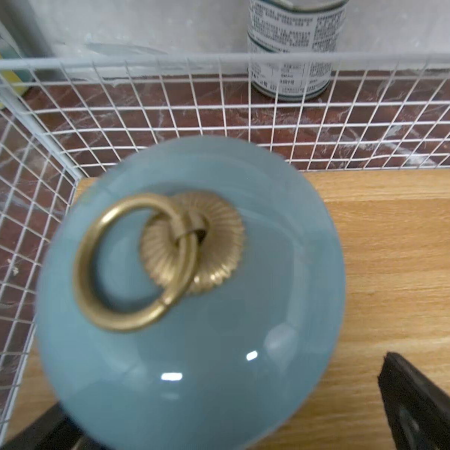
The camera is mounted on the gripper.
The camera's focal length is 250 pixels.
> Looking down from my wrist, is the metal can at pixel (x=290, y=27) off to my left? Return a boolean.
False
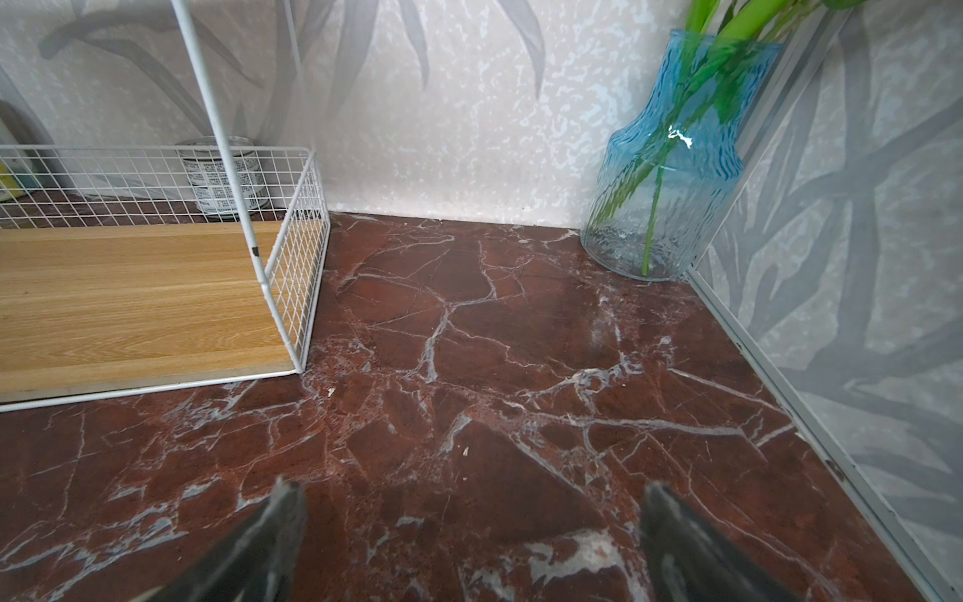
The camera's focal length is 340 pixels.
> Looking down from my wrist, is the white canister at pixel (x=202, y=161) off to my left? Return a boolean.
True
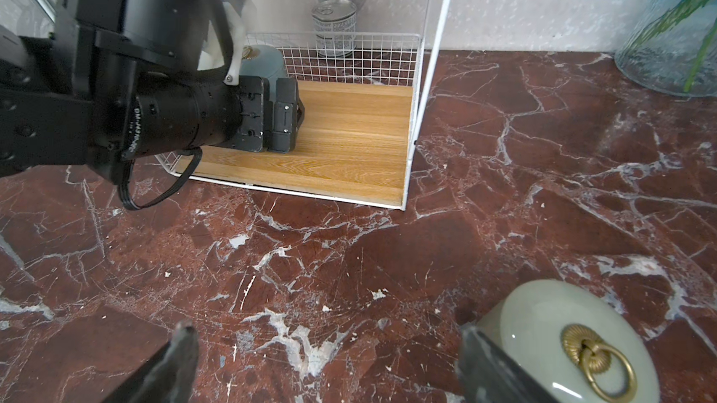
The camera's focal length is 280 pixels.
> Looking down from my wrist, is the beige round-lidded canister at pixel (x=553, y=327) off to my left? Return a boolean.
False
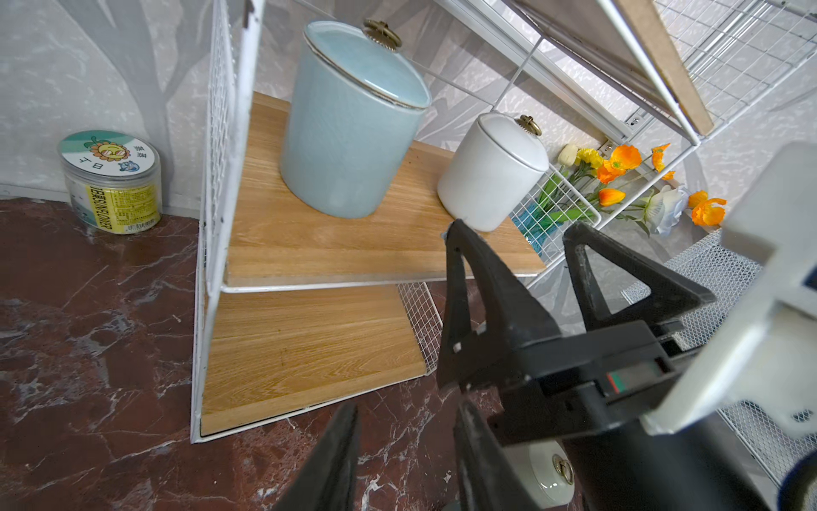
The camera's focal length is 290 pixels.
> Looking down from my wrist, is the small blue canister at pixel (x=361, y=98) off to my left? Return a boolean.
True
